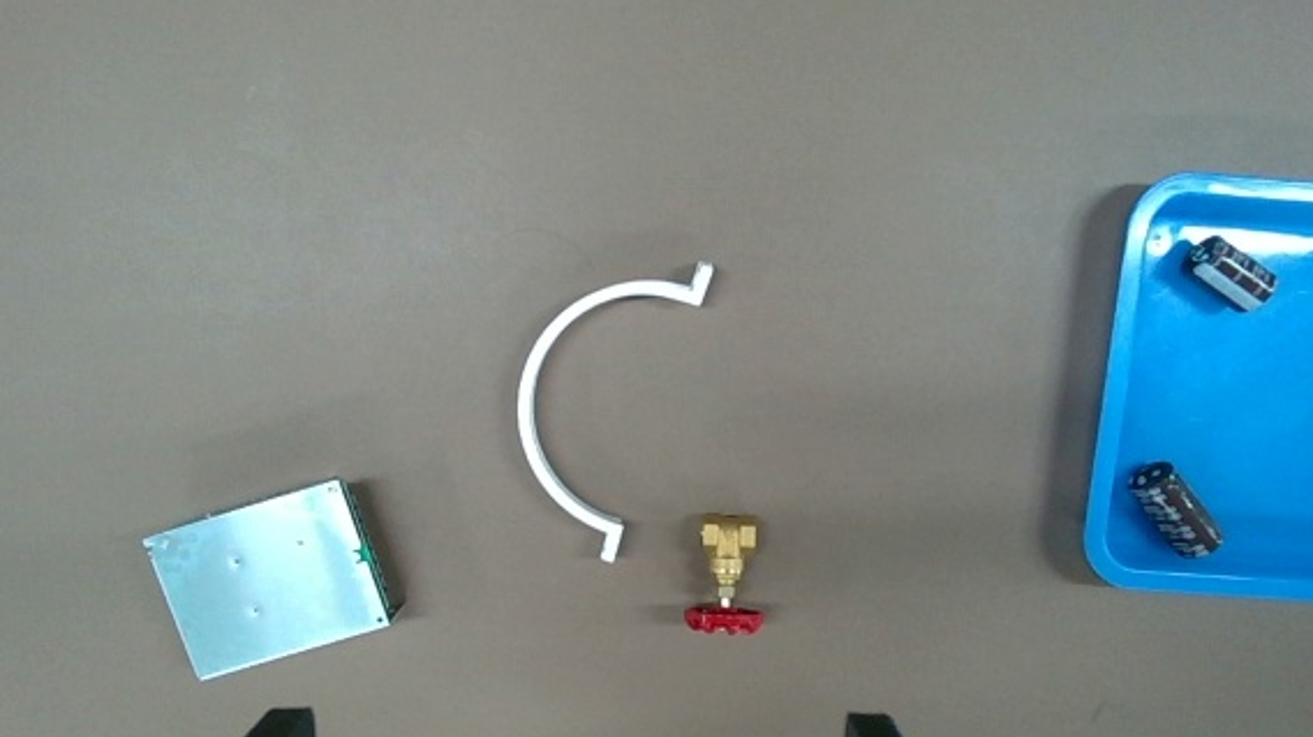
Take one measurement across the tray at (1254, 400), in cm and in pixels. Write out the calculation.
Real size ≈ 26.2 cm
Edge pixels: (1224, 595), (1248, 180)
Apparent size = sqrt((1248 - 1224)^2 + (595 - 180)^2) = 416 px
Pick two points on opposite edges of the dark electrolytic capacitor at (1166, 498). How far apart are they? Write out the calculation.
Real size ≈ 6.7 cm
Edge pixels: (1143, 468), (1207, 553)
Apparent size = sqrt((1207 - 1143)^2 + (553 - 468)^2) = 106 px
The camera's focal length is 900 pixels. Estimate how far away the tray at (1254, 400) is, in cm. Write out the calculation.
Depth = focal length * real size / apparent size = 900 * 26.2 / 416 = 56.7 cm
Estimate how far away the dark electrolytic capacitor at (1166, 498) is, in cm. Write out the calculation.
Depth = focal length * real size / apparent size = 900 * 6.7 / 106 = 56.9 cm
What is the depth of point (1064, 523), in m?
0.601
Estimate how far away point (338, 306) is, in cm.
57.4
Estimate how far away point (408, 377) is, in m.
0.581
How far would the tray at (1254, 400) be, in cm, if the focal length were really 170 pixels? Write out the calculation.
Depth = focal length * real size / apparent size = 170 * 26.2 / 416 = 10.7 cm
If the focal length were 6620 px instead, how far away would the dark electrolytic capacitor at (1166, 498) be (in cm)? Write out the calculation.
Depth = focal length * real size / apparent size = 6620 * 6.7 / 106 = 418.4 cm
